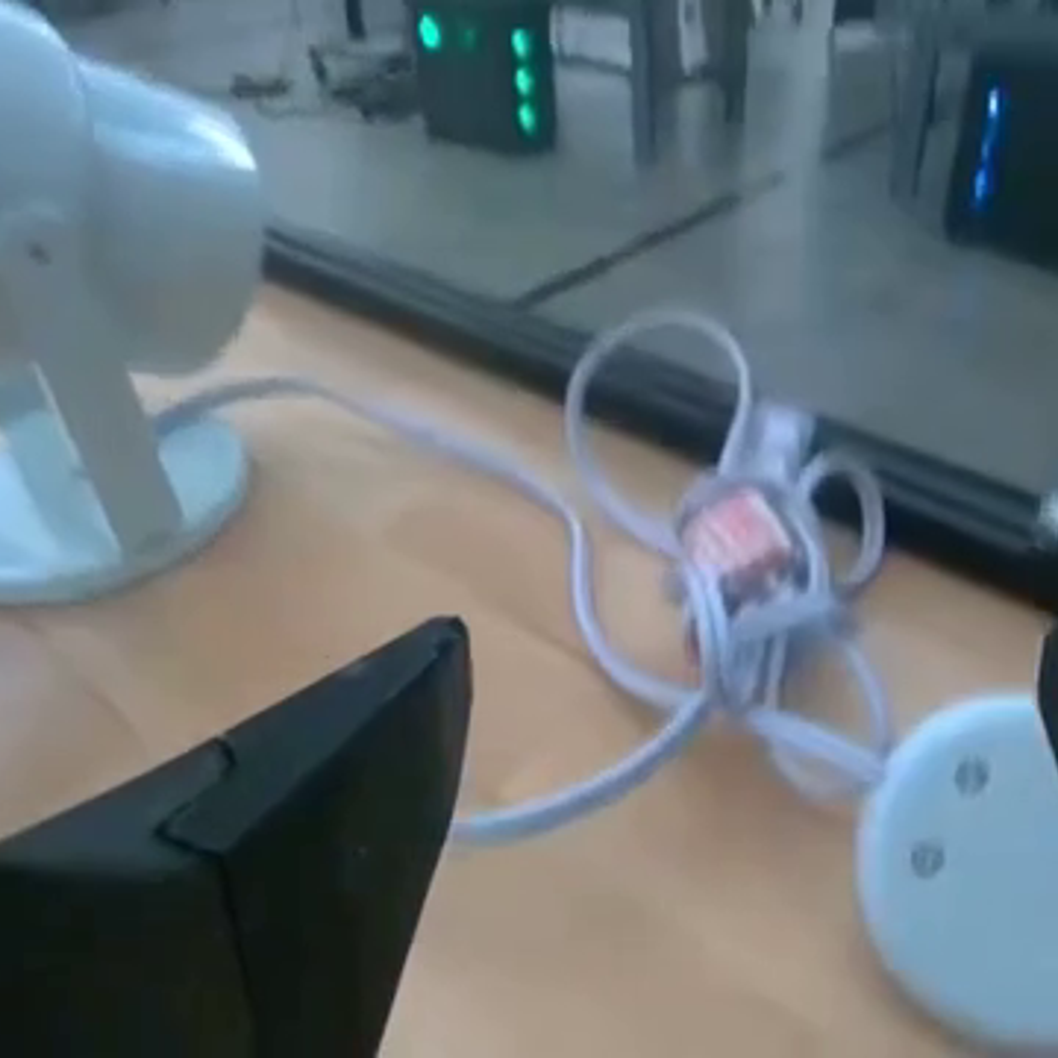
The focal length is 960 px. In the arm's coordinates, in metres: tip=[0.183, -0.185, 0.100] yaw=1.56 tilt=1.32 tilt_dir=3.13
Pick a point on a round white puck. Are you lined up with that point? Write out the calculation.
Round white puck: at (980, 853)
Where the gripper would land if lowered straight down: below the image
Error right in the image ≈ 0.056 m
Error up in the image ≈ 0.045 m
Image right, in the arm's axes = (cos(yaw), sin(yaw)) = (cos(1.56), sin(1.56)) = (0.011, 1.000)
Image up, in the arm's axes = (-sin(yaw), cos(yaw)) = (-1.000, 0.011)
Move = error right × image right + error up × image up = 0.056 × (0.011, 1.000) + 0.045 × (-1.000, 0.011) = (-0.044, 0.056) m
New position = tip + move = (0.183, -0.185) + (-0.044, 0.056) = (0.139, -0.129) m
Distance to move = √((-0.044)² + 0.056²) = 0.071 m
Lined up (within 0.02 m)? 0.071 ≥ 0.02, so no
